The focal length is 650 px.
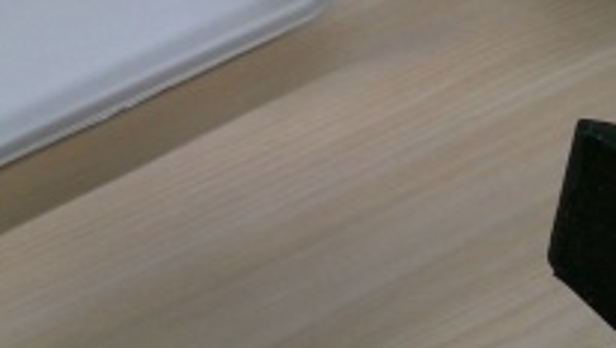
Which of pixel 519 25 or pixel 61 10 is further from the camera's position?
pixel 519 25

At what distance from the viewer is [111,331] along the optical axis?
0.171 meters

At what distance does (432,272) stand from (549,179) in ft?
0.154

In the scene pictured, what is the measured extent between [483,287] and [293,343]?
0.185 feet

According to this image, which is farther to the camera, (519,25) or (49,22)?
(519,25)

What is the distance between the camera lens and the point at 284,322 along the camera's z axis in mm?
180

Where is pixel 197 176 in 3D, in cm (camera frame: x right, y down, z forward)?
(-3.3, 0.1, 18.8)

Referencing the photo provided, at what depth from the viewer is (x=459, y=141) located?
20.5cm

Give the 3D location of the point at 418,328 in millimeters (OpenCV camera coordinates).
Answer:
(29, 42, 185)

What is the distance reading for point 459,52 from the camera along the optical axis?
0.215m

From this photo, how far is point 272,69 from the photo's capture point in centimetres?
20.2

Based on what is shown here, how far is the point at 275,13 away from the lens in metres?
0.206

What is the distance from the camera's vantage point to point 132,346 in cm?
17.1

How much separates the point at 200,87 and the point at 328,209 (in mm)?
54

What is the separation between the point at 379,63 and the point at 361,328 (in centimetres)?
8.2

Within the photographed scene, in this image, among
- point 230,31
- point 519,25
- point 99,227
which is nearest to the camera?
point 99,227

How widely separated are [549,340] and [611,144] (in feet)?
0.372

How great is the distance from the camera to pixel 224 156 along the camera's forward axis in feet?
0.627

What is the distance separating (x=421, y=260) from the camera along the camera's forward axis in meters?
0.192

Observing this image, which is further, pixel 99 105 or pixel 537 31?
pixel 537 31

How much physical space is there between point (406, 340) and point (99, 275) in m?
0.086

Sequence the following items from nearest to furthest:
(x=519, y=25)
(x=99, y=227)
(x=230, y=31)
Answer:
1. (x=99, y=227)
2. (x=230, y=31)
3. (x=519, y=25)

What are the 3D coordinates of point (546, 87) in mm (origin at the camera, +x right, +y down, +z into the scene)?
(73, -27, 215)
